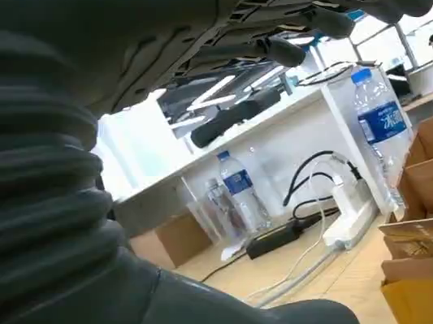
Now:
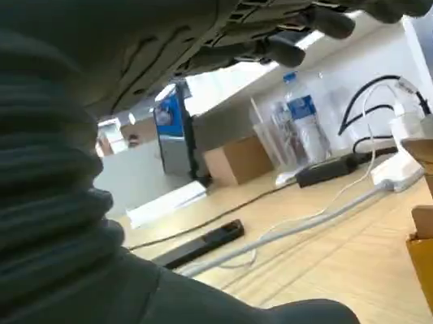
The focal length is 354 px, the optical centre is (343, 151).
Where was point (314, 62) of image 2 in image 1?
[245, 137]
